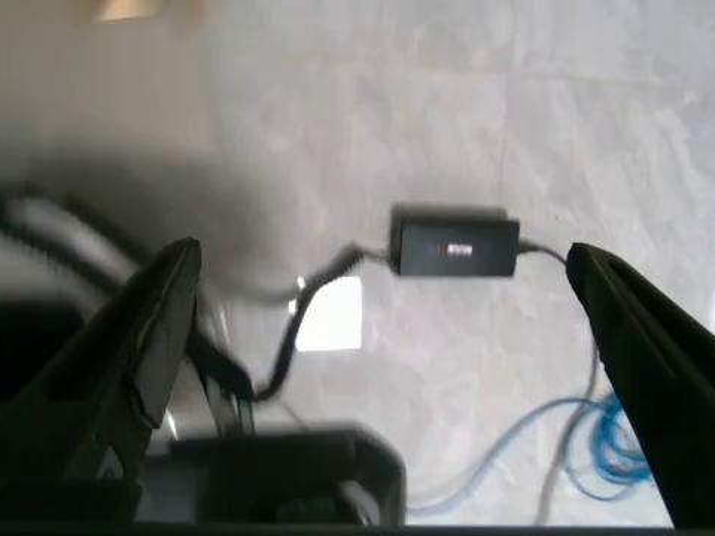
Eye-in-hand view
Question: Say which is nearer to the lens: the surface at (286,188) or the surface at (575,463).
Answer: surface at (286,188)

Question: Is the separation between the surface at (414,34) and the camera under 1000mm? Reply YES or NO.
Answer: YES

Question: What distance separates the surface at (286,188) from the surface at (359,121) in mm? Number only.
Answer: 154

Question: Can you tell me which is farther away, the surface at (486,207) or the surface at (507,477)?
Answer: surface at (507,477)

